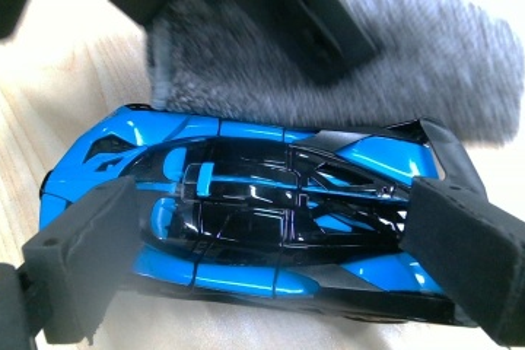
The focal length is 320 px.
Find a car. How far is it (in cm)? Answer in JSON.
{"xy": [274, 201], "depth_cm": 9.4}
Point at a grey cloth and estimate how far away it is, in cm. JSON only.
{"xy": [444, 75], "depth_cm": 11.4}
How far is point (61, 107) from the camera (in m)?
0.152
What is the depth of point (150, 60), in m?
0.121
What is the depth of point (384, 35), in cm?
11.2
